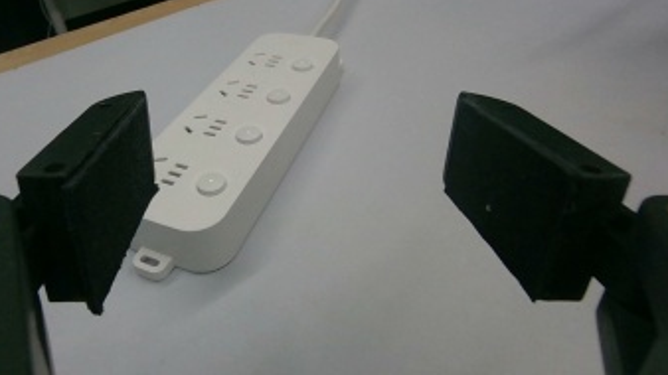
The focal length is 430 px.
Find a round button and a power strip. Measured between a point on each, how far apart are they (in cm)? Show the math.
Round button: pixel (210, 184), depth ≈ 21.7 cm
Power strip: pixel (228, 145), depth ≈ 24.5 cm
Difference across the image ≈ 2.1 cm
Depth difference = 24.5 − 21.7 = 2.8 cm
Straight-line distance = √(difference across the image² + depth difference²) = √(2.1² + 2.8²) = 3.5 cm
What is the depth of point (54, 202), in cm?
7.2
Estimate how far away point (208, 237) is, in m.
0.200
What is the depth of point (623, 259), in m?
0.067
